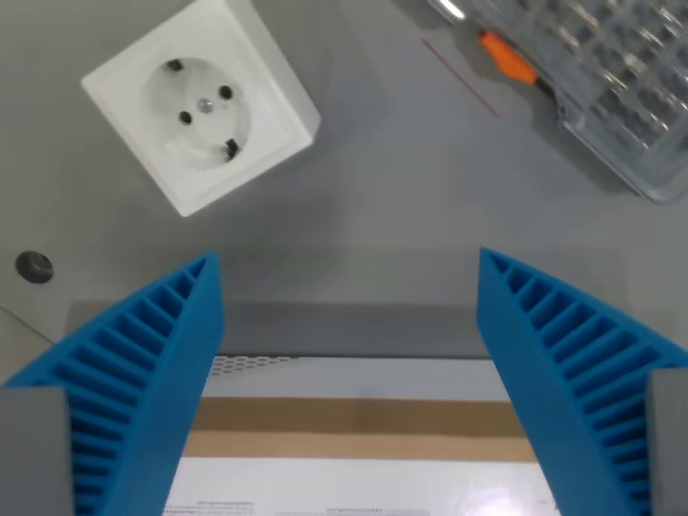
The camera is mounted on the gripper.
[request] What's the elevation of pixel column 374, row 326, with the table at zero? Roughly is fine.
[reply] 0.00 meters
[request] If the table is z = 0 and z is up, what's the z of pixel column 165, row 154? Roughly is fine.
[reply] 0.05 meters
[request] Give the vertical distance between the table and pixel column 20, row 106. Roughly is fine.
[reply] 0.00 meters
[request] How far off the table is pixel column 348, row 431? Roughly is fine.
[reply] 0.06 meters
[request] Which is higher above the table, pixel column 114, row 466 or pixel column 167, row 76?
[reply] Pixel column 114, row 466
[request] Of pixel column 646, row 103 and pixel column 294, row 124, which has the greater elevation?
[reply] Pixel column 294, row 124
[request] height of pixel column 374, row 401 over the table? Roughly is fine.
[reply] 0.04 meters
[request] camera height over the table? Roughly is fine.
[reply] 0.28 meters
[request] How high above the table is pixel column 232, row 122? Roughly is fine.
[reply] 0.03 meters
